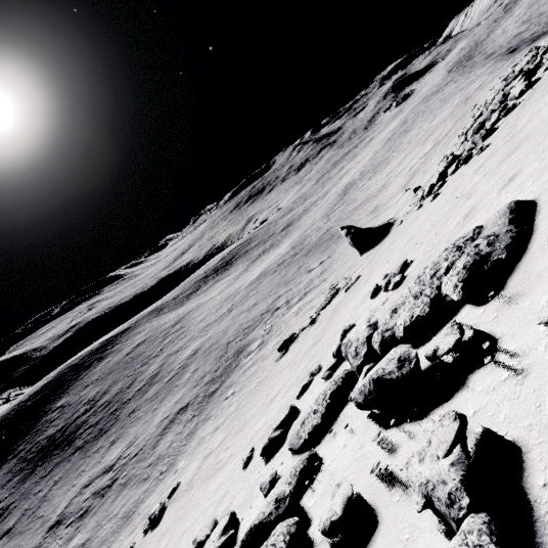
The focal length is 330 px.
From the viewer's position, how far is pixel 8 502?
31.9 meters

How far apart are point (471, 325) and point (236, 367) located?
1954 centimetres

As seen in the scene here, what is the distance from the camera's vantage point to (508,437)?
225 centimetres

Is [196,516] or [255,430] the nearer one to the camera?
[196,516]

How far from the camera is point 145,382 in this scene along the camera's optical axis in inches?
1309

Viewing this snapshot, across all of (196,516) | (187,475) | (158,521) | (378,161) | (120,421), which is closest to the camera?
(196,516)

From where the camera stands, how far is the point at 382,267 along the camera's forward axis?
12.4 metres

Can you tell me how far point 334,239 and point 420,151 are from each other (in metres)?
14.3

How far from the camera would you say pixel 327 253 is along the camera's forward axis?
28.3m

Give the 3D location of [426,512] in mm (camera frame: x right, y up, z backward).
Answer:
(1150, -1789, -2457)

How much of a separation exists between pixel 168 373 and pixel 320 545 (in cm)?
3017

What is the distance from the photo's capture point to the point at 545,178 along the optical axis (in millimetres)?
4853

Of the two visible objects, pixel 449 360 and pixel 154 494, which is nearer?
pixel 449 360

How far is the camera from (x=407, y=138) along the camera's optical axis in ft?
146

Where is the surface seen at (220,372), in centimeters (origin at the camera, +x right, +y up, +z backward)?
(-372, -687, -2325)

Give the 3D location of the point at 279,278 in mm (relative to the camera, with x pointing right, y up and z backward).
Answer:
(577, -402, -31181)

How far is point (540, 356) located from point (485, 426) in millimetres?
698

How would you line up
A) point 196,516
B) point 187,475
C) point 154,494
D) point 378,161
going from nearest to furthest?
point 196,516, point 187,475, point 154,494, point 378,161

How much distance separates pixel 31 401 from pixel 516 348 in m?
65.4

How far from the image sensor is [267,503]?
15.0 ft

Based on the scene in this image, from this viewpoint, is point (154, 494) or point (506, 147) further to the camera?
point (154, 494)

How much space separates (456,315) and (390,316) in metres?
1.35

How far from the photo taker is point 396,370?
372cm
